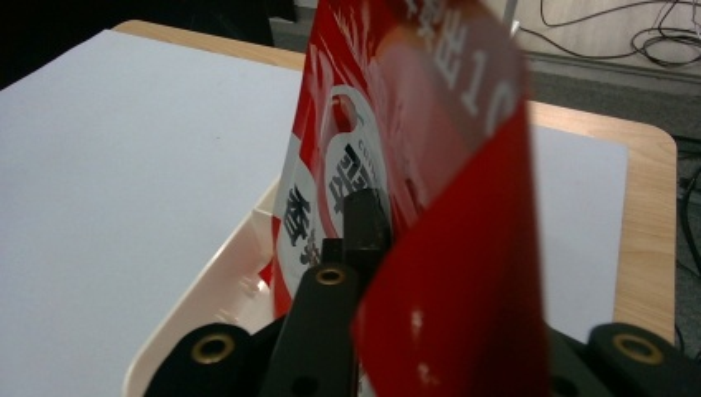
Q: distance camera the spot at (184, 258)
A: Approx. 28.4 centimetres
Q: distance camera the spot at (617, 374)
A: Approx. 5.4 centimetres
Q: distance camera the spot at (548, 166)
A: Approx. 30.5 centimetres
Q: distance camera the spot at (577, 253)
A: Approx. 25.6 centimetres
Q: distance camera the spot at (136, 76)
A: Approx. 45.6 centimetres
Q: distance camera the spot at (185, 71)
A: Approx. 45.0 centimetres
